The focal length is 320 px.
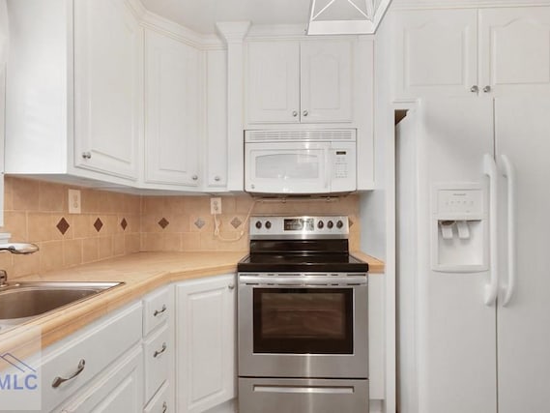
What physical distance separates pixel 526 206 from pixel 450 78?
767mm

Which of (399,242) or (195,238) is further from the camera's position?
(195,238)

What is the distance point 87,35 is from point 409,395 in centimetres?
224

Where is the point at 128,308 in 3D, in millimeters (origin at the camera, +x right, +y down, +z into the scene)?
(-533, 367, 1154)

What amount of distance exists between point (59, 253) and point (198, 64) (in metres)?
1.39

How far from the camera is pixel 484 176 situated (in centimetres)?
151

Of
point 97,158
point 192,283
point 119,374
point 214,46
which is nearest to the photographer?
point 119,374

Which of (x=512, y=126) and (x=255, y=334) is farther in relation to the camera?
(x=255, y=334)

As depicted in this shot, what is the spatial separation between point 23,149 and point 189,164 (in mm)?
934

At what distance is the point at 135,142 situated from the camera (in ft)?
5.73

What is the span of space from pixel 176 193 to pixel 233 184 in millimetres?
460

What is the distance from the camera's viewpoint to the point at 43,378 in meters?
0.74

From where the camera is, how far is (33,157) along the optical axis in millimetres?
1221

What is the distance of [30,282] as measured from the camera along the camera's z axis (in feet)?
4.04

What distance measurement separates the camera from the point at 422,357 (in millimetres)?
1541

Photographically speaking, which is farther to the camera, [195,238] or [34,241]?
[195,238]

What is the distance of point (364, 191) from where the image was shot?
82.8 inches

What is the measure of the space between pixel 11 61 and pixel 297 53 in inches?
58.8

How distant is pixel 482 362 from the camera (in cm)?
152

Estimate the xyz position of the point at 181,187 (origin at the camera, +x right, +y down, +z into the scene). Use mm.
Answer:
(-590, -121, 2014)

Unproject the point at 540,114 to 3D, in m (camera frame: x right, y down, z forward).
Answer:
(1.20, -0.41, 1.51)

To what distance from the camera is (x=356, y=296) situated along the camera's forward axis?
179cm

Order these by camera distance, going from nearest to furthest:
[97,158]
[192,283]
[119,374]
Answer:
[119,374]
[97,158]
[192,283]
